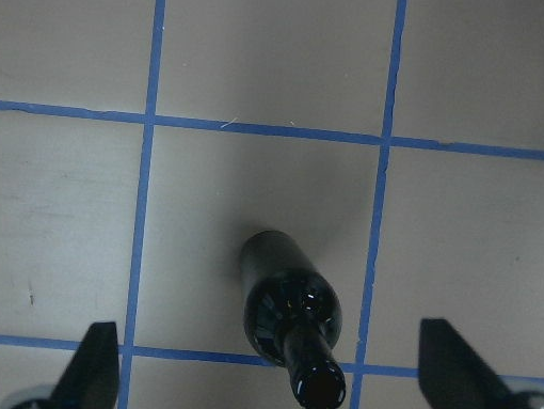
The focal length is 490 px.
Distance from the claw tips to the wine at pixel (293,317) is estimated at 18.1 centimeters.
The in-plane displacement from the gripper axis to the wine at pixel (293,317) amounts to 3.2 centimeters to the right and 6.9 centimeters down.
